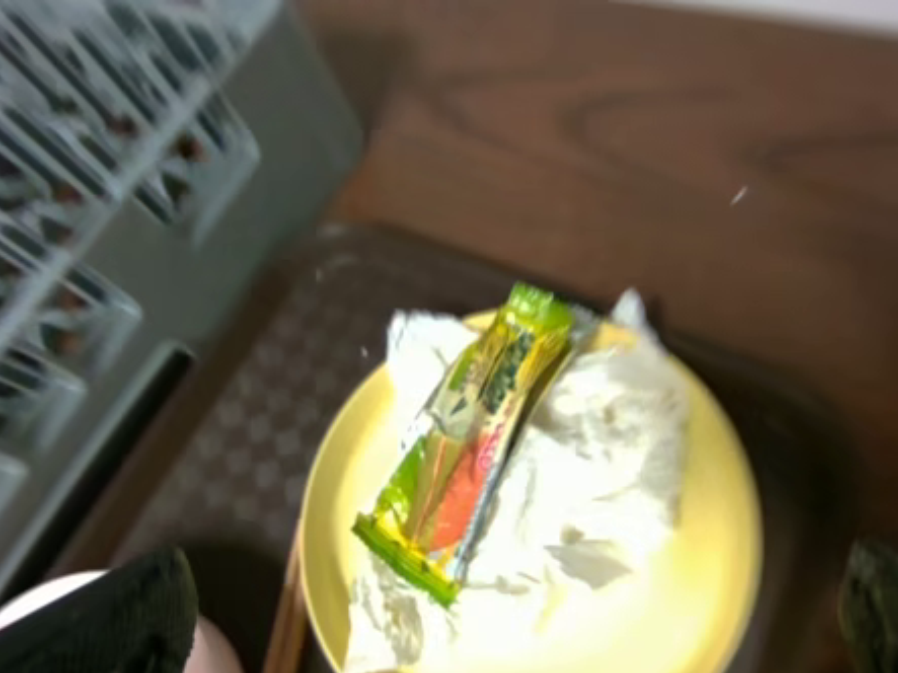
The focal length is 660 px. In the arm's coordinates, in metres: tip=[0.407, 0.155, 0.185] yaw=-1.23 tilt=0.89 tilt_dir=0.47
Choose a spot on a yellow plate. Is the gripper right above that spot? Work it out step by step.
Yellow plate: pixel (621, 667)
Spot straight below the gripper: (577, 655)
Error right in the image ~ 0.017 m
Error up in the image ~ -0.004 m
Image right, in the arm's axes = (cos(yaw), sin(yaw)) = (cos(-1.23), sin(-1.23)) = (0.334, -0.942)
Image up, in the arm's axes = (-sin(yaw), cos(yaw)) = (0.942, 0.334)
Move = error right * image right + error up * image up = 0.017 * (0.334, -0.942) + (-0.004) * (0.942, 0.334) = (0.002, -0.017) m
Goal = tip + move = (0.407, 0.155) + (0.002, -0.017) = (0.409, 0.138) m
Distance to move = sqrt(0.002**2 + (-0.017)**2) = 0.017 m
Lined up (within 0.02 m)? 0.017 < 0.02, so yes
